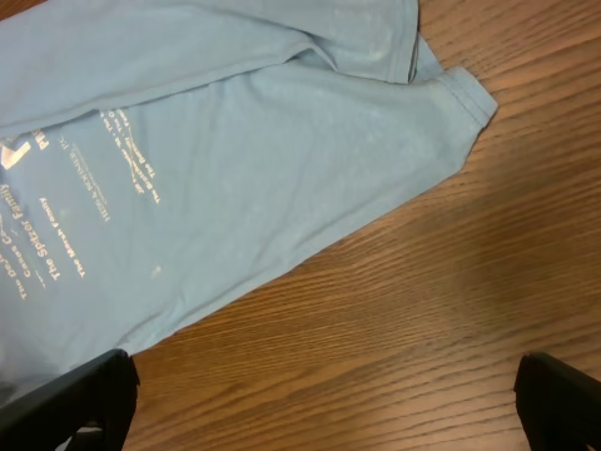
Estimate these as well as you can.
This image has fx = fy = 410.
The left/right displacement of the T-shirt at (192, 135) relative to the tool tip is 11.0 centimeters to the left.
The approach depth from the fingertips to the T-shirt at (192, 135) is about 25.7 centimeters.
